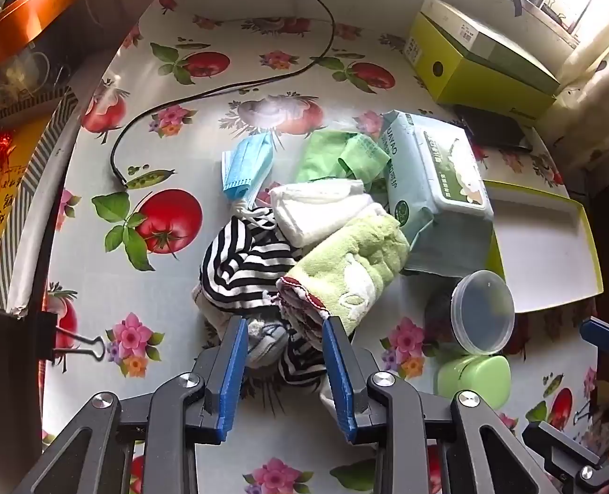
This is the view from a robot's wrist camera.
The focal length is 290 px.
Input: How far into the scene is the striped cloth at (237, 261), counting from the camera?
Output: 197 mm
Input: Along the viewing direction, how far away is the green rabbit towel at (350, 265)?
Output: 185 mm
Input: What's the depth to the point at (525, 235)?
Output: 306 mm
